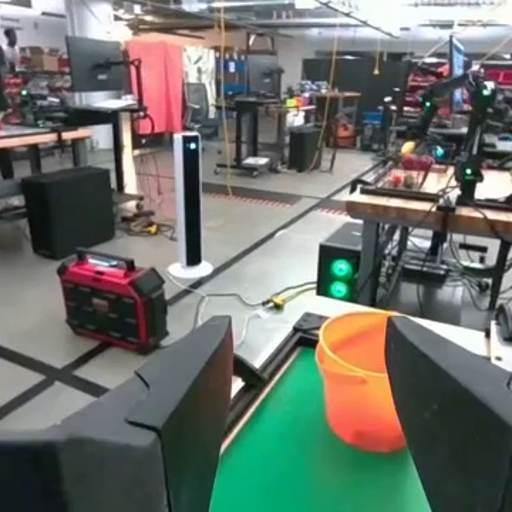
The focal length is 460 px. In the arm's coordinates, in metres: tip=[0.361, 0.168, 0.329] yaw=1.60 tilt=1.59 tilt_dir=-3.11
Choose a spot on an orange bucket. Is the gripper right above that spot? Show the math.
Orange bucket: pixel (363, 377)
Spot straight below the gripper: below the image
Offset right in the image ≈ 0.083 m
Offset up in the image ≈ 0.316 m
Image right, in the arm's axes = (cos(yaw), sin(yaw)) = (cos(1.60), sin(1.60)) = (-0.029, 1.000)
Image up, in the arm's axes = (-sin(yaw), cos(yaw)) = (-1.000, -0.029)
Move = offset right × image right + offset up × image up = 0.083 × (-0.029, 1.000) + 0.316 × (-1.000, -0.029) = (-0.318, 0.074) m
Goal = tip + move = (0.361, 0.168) + (-0.318, 0.074) = (0.043, 0.242) m
Distance to move = √((-0.318)² + 0.074²) = 0.326 m
Lined up (within 0.02 m)? 0.326 ≥ 0.02, so no
